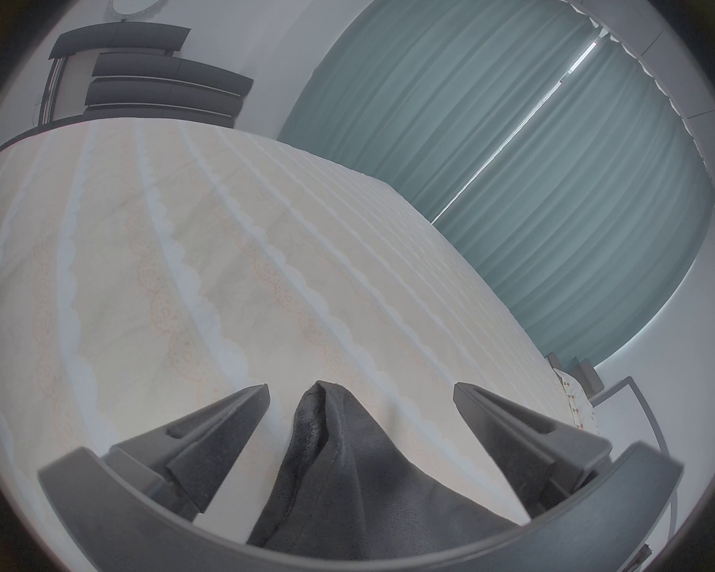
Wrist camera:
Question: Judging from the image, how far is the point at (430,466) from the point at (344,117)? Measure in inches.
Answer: Roughly 72.2 inches.

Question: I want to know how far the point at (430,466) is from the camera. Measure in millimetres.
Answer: It's about 110 millimetres away.

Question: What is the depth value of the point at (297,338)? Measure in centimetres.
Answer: Approximately 12.8 centimetres.

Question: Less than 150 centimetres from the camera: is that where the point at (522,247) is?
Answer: yep

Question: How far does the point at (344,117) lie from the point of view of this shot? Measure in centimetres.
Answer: About 126.0 centimetres from the camera.

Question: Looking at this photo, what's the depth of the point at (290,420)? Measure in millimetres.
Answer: Maybe 90 millimetres.

